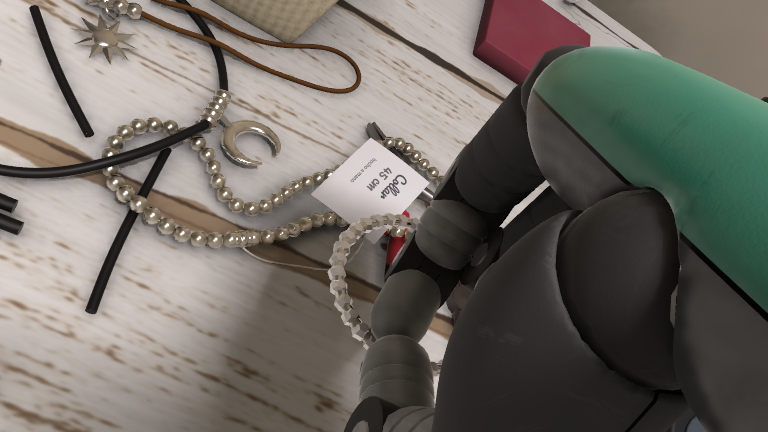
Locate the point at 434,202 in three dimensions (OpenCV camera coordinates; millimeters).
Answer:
(16, -4, 207)

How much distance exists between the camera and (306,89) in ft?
1.195

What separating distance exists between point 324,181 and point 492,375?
235mm

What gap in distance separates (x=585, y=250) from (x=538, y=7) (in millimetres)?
452

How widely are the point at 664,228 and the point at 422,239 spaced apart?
0.118 meters

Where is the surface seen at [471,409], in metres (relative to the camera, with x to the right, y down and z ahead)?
(0.015, 0.032, 0.110)

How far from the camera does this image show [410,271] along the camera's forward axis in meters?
0.205

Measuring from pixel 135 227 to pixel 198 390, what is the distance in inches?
2.90

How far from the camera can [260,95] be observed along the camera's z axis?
34.5 cm

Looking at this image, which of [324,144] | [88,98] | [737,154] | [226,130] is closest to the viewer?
[737,154]

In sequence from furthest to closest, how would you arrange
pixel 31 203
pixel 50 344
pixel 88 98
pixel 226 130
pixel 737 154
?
1. pixel 226 130
2. pixel 88 98
3. pixel 31 203
4. pixel 50 344
5. pixel 737 154

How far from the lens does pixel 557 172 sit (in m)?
0.128

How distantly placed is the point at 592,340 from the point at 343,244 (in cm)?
13.2

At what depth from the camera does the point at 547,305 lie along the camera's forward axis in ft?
0.318

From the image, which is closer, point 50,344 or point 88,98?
point 50,344

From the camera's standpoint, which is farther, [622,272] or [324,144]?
[324,144]

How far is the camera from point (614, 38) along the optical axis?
1.910 feet

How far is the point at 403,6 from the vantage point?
17.60 inches

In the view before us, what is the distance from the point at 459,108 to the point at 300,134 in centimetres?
12.4

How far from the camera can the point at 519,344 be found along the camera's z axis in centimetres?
10.0

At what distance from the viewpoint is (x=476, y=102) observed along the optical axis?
436 millimetres

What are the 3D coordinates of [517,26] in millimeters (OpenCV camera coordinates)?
(97, -138, 478)

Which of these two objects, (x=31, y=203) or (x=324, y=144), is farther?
(x=324, y=144)
